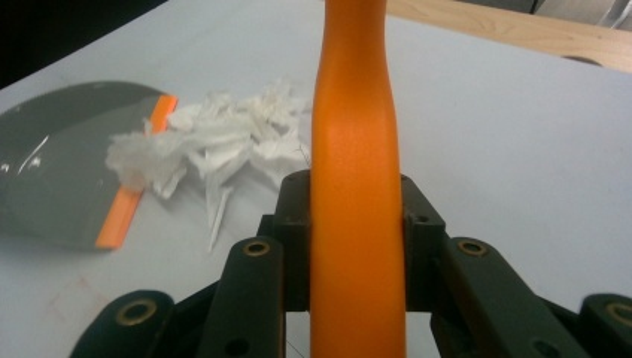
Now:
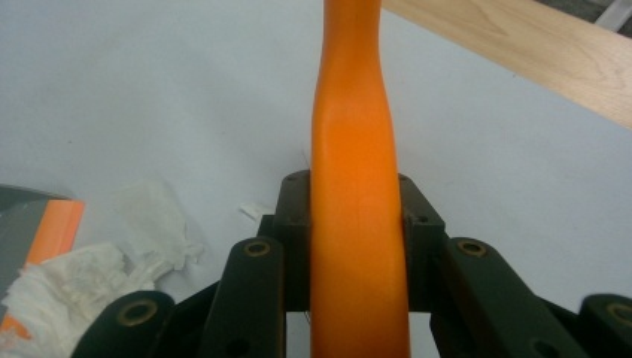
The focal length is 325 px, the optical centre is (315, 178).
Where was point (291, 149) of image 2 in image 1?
[298, 68]
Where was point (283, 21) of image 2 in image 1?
[293, 19]
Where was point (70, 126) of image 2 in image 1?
[179, 73]
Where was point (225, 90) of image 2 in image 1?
[262, 50]
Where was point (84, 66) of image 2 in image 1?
[184, 50]
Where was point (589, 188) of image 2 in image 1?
[459, 63]
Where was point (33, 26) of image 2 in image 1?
[156, 38]
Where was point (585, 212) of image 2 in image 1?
[455, 72]
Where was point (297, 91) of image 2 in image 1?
[301, 46]
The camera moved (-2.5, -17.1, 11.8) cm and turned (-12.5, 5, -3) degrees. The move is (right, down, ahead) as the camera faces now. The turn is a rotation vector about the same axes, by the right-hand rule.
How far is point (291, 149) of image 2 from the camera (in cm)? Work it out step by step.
Match in image 1: (298, 68)
Lens distortion: small
With the camera's turn undone = (298, 68) rotated by (12.5, -5, 3) degrees = (274, -22)
Parallax in y = -22 - 149 = -171 px
Pixels from centre = -22 - 178 = -200 px
Depth = (focal length * move down - pixels from centre * move ahead) / parallax = (325 * (-17.1) - (-200) * 11.8) / (-171) = (-5557.5 - (-2360)) / (-171) = -3197.5 / (-171) = 18.7 cm
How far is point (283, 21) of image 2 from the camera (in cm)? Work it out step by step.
Match in image 1: (293, 19)
Lens distortion: small
With the camera's turn undone = (293, 19) rotated by (12.5, -5, 3) degrees = (270, -85)
Parallax in y = -85 - 21 = -106 px
Pixels from centre = -85 - 178 = -263 px
Depth = (focal length * move down - pixels from centre * move ahead) / parallax = (325 * (-17.1) - (-263) * 11.8) / (-106) = (-5557.5 - (-3103.4)) / (-106) = -2454.1 / (-106) = 23.2 cm
